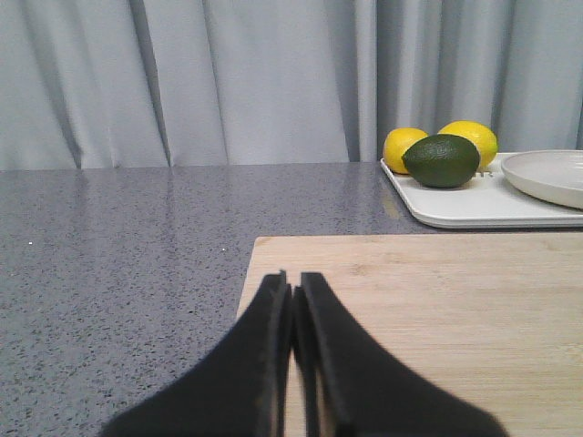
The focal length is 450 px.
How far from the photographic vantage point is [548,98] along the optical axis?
2.229 ft

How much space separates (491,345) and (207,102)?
525 millimetres

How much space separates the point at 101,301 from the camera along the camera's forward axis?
1.051ft

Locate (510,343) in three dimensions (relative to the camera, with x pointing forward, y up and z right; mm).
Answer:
(240, -77, 116)

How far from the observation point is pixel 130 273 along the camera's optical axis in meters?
0.36

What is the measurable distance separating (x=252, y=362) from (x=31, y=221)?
493 millimetres

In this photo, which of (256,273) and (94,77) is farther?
(94,77)

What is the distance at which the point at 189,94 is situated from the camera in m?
0.65

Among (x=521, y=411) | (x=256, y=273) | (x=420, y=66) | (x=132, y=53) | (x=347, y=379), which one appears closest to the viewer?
(x=347, y=379)

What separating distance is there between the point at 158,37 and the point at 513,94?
0.54m

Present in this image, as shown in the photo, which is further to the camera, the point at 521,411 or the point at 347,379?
the point at 521,411

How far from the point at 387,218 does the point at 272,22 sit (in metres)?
0.34

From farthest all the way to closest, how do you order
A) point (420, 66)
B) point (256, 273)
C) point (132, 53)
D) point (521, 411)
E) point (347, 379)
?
point (420, 66), point (132, 53), point (256, 273), point (521, 411), point (347, 379)

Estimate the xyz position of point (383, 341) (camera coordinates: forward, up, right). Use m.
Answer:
(0.243, -0.078, 0.049)

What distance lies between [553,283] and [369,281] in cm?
12.0

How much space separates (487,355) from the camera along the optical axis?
0.23 meters

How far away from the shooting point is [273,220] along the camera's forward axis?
1.524ft

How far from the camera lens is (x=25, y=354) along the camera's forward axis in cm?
26.5

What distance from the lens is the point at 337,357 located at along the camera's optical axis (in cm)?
7.5

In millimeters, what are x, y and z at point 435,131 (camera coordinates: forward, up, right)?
(735, 109, 235)

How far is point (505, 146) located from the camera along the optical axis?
730 mm

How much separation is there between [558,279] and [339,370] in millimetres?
289

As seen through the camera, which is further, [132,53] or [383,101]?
[383,101]
